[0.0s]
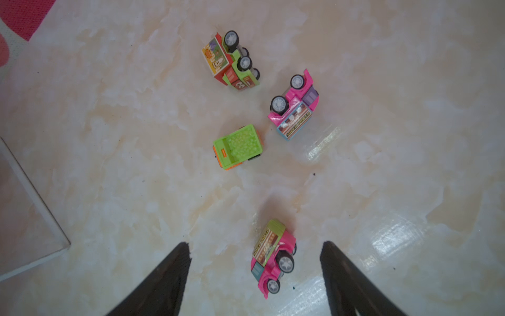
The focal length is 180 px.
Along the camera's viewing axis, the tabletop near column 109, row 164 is 22.1 cm out.
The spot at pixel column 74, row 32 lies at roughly 23.8 cm from the camera.
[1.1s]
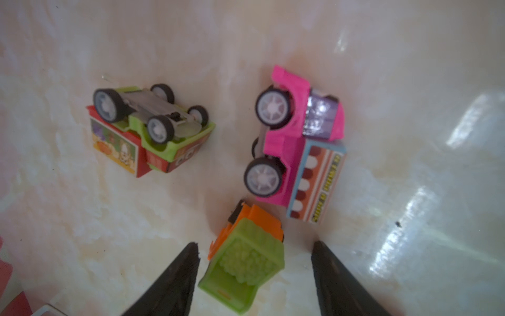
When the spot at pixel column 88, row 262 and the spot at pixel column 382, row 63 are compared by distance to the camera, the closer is the spot at pixel column 382, row 63.
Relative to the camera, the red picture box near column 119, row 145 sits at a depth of 8.2 cm.
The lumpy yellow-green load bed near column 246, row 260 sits 7.8 cm from the camera.
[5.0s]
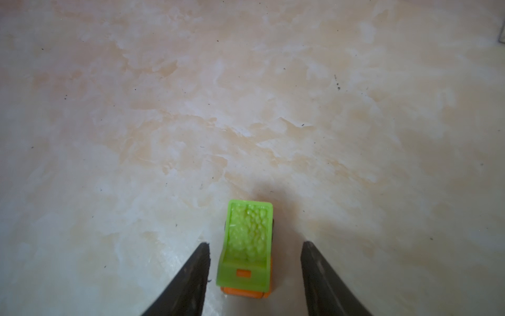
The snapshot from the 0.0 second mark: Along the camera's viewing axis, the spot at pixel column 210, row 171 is 19.0 cm out.
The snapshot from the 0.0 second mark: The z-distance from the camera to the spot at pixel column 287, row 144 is 17.1 cm.
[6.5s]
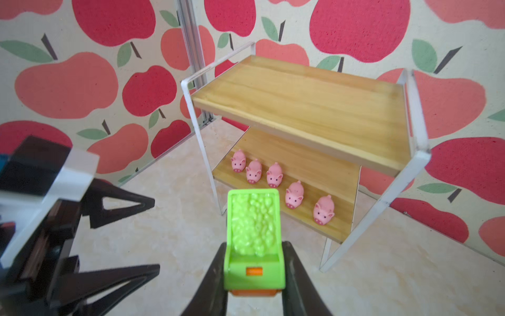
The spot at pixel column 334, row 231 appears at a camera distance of 30.6 cm.
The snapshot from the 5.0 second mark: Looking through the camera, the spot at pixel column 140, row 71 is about 18.3 cm away.
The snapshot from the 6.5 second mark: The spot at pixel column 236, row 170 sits 38.3 cm from the camera.
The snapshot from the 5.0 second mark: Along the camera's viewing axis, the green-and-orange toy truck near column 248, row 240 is 9.1 cm out.
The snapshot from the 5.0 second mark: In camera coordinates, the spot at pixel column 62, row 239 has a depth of 13.7 cm.
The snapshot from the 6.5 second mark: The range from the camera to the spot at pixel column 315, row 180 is 37.9 cm.
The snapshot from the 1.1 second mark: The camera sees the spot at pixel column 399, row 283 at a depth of 8.9 cm.
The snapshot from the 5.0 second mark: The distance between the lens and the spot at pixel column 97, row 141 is 16.3 cm.
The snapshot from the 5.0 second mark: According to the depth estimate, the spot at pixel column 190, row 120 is 15.5 cm from the camera.
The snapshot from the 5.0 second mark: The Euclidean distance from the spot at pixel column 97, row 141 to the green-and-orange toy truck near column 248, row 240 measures 16.7 cm.
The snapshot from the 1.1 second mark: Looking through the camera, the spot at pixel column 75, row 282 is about 21.1 cm away.
